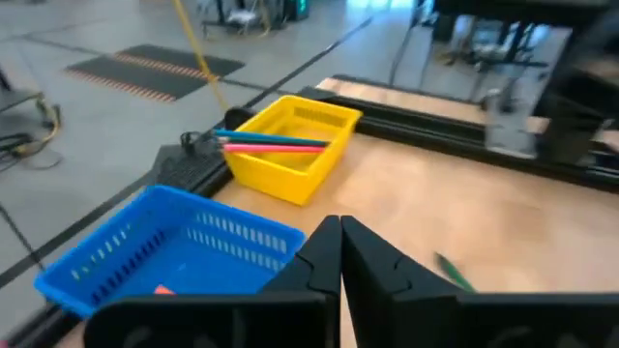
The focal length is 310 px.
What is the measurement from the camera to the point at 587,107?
332mm

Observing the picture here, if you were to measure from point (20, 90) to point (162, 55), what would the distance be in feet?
4.117

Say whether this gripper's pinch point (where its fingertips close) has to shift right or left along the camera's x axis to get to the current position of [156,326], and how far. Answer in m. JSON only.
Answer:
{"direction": "left", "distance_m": 0.028}

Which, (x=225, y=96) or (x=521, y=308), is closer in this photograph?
(x=521, y=308)

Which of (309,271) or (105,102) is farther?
(105,102)

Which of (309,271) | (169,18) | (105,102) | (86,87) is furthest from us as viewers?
(169,18)

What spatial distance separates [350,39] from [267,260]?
402.6cm

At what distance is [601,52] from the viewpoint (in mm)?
311

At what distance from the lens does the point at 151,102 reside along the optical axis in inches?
95.34

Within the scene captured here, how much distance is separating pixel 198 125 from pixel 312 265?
89.31 inches

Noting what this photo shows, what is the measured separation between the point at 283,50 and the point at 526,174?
3430mm

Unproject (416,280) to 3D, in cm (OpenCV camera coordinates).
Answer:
(2.1, 2.1, 6.2)

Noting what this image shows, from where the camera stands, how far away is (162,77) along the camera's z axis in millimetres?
2822

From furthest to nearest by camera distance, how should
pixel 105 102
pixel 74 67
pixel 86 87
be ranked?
pixel 74 67
pixel 86 87
pixel 105 102

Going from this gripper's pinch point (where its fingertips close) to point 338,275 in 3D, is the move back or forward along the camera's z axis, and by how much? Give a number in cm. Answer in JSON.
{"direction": "back", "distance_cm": 4.4}

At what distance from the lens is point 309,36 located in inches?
154.32

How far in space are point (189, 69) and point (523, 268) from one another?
3.226 m

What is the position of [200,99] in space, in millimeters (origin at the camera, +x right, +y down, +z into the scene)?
(-885, -622, 2483)

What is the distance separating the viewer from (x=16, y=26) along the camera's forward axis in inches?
156.86

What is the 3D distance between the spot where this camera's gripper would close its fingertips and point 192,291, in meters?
0.197

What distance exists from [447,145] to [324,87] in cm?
26.1

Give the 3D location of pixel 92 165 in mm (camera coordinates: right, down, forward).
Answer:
(-1270, -66, 1795)

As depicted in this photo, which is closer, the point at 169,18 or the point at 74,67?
the point at 74,67

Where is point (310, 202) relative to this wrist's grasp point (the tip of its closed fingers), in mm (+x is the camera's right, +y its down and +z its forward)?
(-11, 9, 239)

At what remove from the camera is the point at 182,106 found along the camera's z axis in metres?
2.373

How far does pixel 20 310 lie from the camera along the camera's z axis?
1111 mm

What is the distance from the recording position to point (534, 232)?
1.030ft
